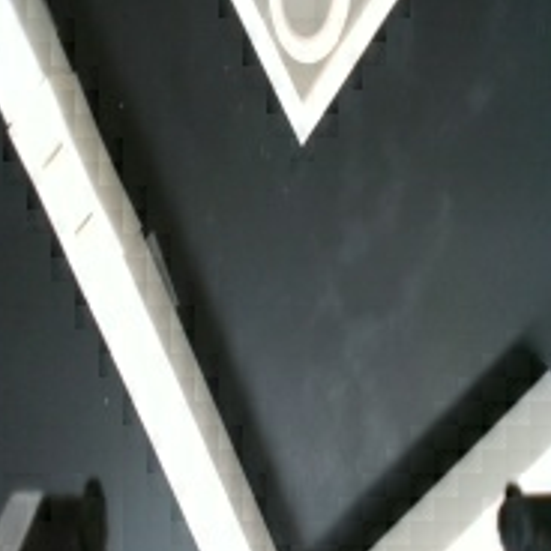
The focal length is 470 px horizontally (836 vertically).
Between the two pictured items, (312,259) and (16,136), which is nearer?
(16,136)

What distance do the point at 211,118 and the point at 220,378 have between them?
0.242 ft

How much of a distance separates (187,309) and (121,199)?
0.044m

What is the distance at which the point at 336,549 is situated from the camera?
257mm

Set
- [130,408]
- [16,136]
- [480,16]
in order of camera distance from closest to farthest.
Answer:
1. [16,136]
2. [480,16]
3. [130,408]

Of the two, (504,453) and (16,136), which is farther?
(504,453)

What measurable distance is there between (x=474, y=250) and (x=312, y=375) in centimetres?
8.7

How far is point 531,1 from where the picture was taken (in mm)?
218

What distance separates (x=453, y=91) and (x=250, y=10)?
0.101 metres

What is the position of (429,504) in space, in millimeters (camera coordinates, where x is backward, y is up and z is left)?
(-245, -66, -79)

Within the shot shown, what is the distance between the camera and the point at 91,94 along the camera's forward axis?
0.221 meters

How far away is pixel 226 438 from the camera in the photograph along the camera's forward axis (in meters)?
0.239

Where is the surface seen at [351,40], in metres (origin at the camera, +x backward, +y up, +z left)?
(-0.188, 0.052, -0.030)

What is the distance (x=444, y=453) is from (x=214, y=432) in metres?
0.121

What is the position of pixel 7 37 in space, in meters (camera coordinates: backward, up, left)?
(-0.189, 0.054, 0.107)

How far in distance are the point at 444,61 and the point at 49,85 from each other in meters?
0.174

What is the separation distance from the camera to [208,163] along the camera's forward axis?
0.226 metres

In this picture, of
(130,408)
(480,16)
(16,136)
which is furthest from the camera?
(130,408)

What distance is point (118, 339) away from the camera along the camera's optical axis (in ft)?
0.679

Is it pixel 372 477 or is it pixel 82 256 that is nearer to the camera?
pixel 82 256

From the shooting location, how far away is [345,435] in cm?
24.7

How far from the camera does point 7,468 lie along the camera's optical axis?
24.9 cm

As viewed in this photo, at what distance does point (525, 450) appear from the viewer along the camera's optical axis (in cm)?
22.6
